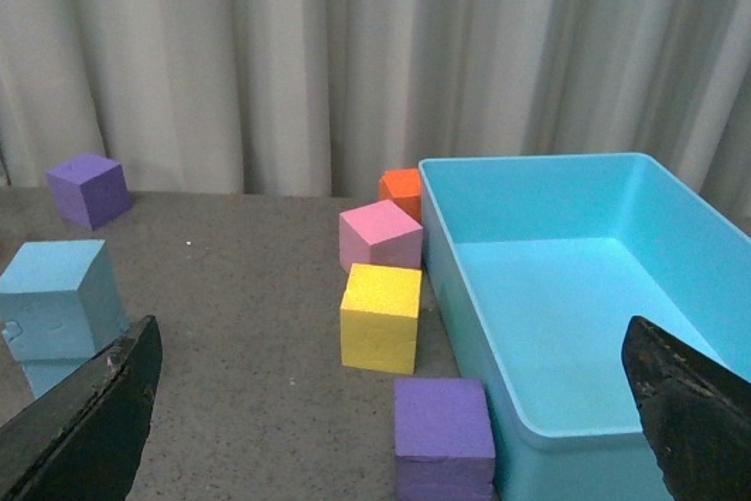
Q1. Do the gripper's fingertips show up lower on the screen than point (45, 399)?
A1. No.

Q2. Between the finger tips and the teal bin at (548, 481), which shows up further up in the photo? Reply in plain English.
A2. In the photo, the finger tips appear further up.

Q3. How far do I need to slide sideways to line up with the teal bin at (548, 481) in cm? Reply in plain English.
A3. Seen from the wrist camera, the teal bin at (548, 481) is offset from the fingertips by 11.2 cm right.

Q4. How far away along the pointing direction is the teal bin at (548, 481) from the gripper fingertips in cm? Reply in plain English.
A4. The approach-axis offset between the TCP and the teal bin at (548, 481) is 12.0 cm.

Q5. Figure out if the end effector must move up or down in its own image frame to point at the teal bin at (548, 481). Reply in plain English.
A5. In the wrist camera image, pointing straight at the teal bin at (548, 481) requires the gripper to move down.

